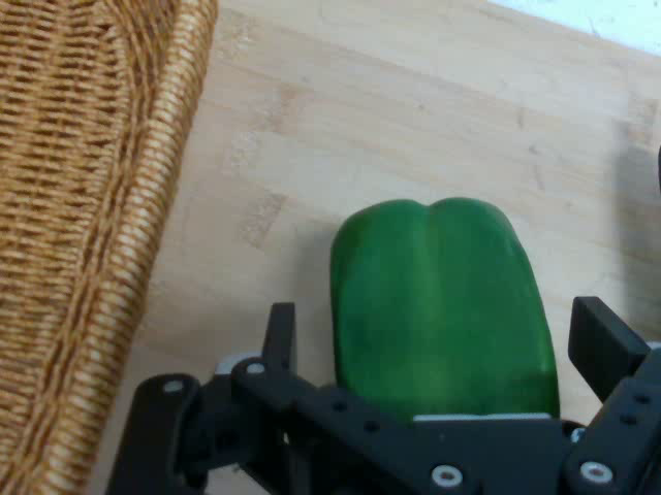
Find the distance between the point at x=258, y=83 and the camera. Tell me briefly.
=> 259 mm.
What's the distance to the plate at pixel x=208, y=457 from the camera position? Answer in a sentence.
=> I can't see the plate here.
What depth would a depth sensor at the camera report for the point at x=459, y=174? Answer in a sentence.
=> That's 245 mm.
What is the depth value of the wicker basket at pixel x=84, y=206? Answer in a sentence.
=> The camera is 233 mm from the wicker basket at pixel x=84, y=206.
